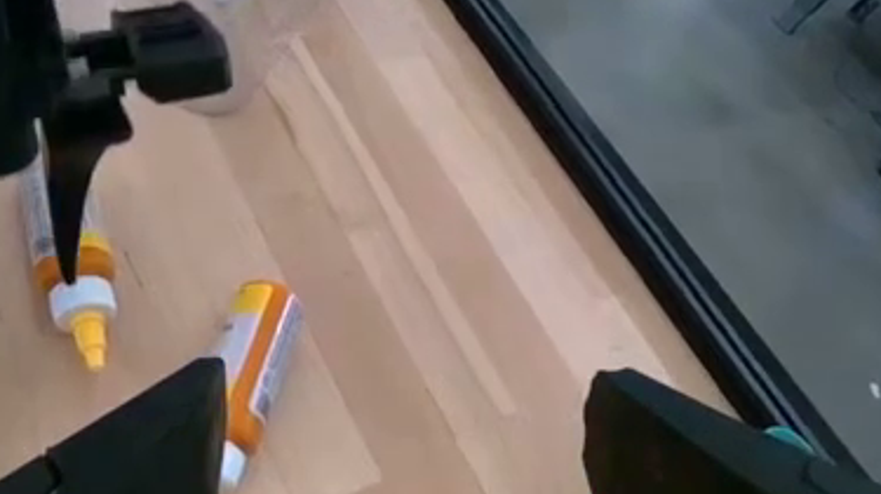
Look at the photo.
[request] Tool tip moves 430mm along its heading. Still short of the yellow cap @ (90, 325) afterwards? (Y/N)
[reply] N
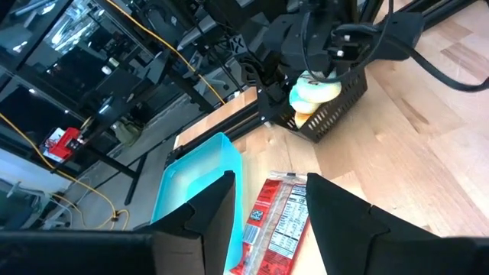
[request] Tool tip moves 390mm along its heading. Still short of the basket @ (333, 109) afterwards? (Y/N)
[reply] N
